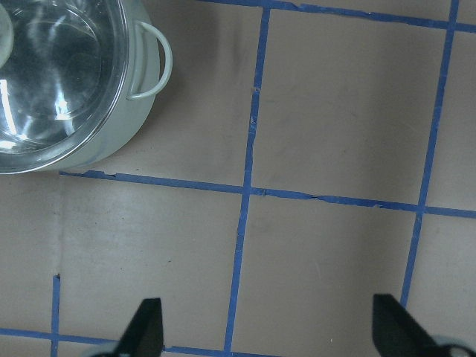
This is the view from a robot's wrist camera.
forward gripper travel left to the pot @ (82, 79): 10 inches.
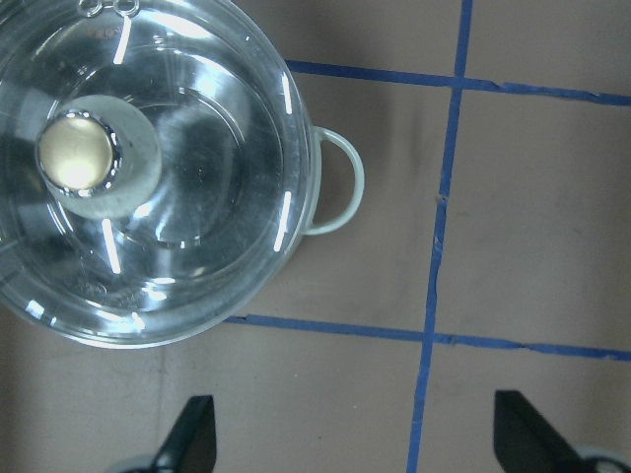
forward gripper travel left to the pot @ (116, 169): 3 inches.
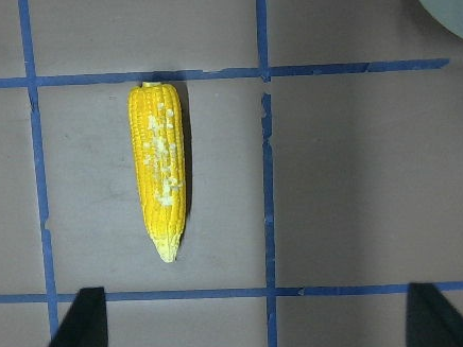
forward gripper travel left to the corn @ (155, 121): 12 inches.
